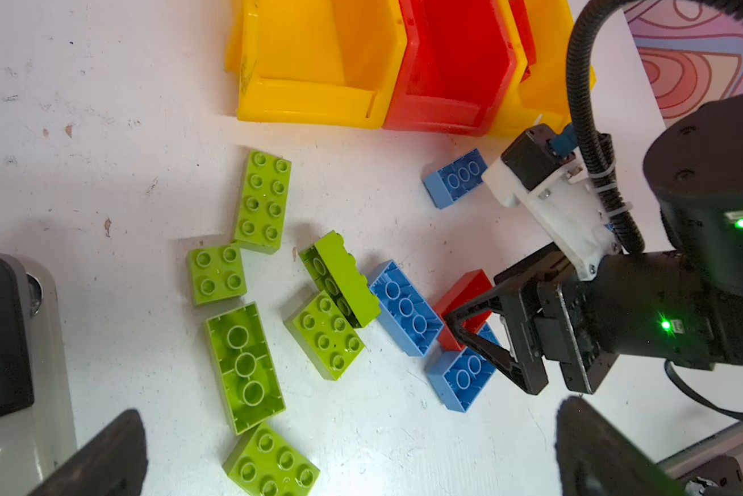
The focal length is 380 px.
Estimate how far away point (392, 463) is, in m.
0.274
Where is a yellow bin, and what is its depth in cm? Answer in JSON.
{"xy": [317, 42], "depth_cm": 34.6}
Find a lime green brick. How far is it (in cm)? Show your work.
Position in the image: (321, 329)
Opposite edges: (304, 306), (348, 366)
Size in the image = √((348 − 304)² + (366 − 306)²) = 74 px
True size ≈ 4.7 cm
Distance from the camera = focal length × true size / size in the image = 380 × 4.7 / 74 = 24.1 cm
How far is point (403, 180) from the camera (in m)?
0.350
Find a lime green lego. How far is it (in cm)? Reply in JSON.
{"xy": [268, 467], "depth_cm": 22.2}
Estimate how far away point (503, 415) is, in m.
0.326
